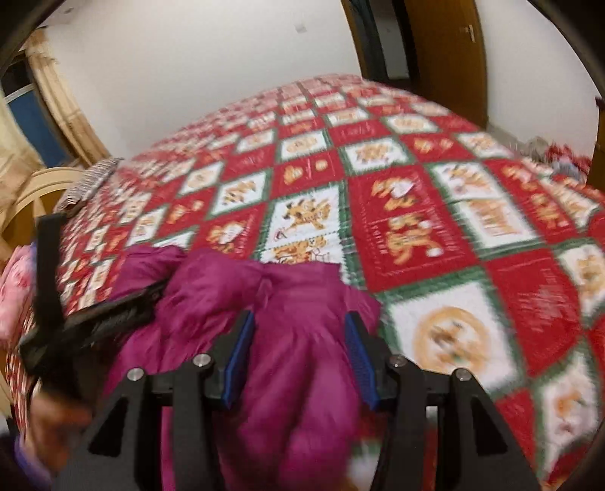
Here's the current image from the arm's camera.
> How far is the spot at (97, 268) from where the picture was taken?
That's 33.3 cm.
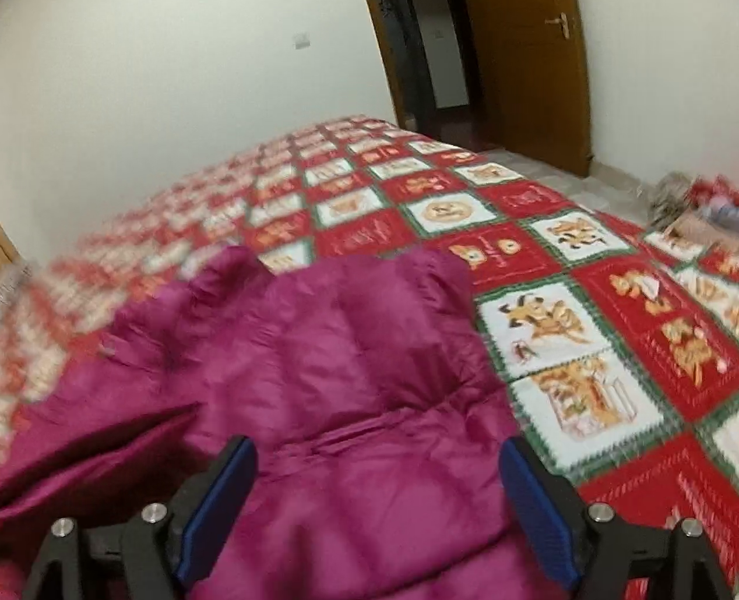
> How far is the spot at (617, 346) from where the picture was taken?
That's 18.0 cm.
